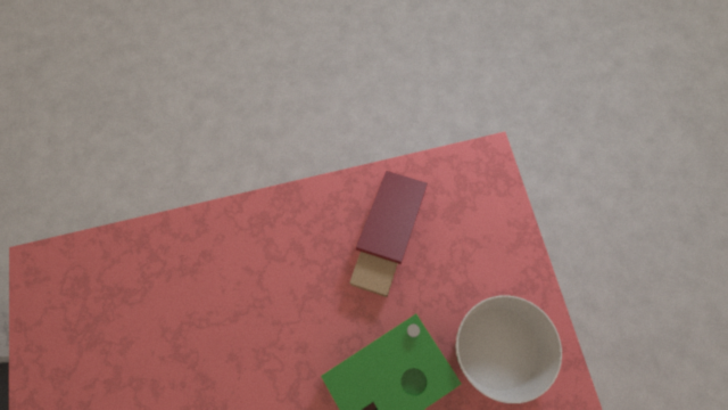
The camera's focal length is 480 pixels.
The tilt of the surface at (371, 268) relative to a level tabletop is 0°.
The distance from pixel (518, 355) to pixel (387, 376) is 23.4 centimetres.
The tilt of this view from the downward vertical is 17°.
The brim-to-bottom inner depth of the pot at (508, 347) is 8.6 centimetres.
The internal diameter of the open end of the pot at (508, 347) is 15.6 centimetres.
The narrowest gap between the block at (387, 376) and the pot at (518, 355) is 1.2 centimetres.
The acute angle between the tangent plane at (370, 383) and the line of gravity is 90°.
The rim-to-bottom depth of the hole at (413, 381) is 1.9 centimetres.
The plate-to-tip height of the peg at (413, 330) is 1.6 centimetres.
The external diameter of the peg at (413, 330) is 2.0 centimetres.
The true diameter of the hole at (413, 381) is 4.2 centimetres.
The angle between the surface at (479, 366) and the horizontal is 0°.
